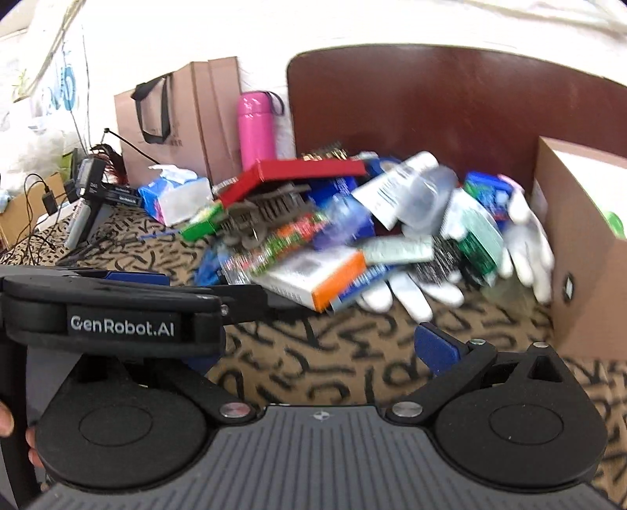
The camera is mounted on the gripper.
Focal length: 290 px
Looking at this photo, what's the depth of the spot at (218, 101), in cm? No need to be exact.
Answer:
45 cm
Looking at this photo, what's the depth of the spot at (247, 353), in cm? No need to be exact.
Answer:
22 cm
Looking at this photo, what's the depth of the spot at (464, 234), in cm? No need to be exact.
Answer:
23 cm
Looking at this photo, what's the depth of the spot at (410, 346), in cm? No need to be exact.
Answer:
21 cm
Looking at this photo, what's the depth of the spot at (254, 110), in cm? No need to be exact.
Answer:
45 cm
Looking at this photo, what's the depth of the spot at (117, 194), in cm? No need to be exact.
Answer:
46 cm
